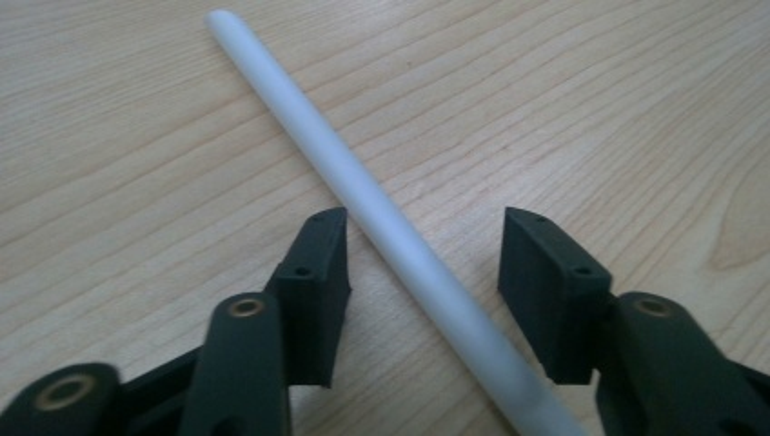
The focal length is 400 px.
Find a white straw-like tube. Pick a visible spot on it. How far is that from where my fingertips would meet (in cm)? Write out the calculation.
Where the fingertips would meet: pixel (418, 244), depth ≈ 11.4 cm
White straw-like tube: pixel (538, 416), depth ≈ 8.1 cm
Forward = object depth − fingertip depth = 8.1 − 11.4 = -3.3 cm
Right of the fingertips ≈ 2.2 cm
Down from the fingertips ≈ 3.3 cm
Distance = √(forward² + right² + down²) = √((-3.3)² + 2.2² + 3.3²) = 5.2 cm
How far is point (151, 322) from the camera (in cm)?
10.8
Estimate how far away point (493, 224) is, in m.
0.12
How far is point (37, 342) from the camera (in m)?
0.10
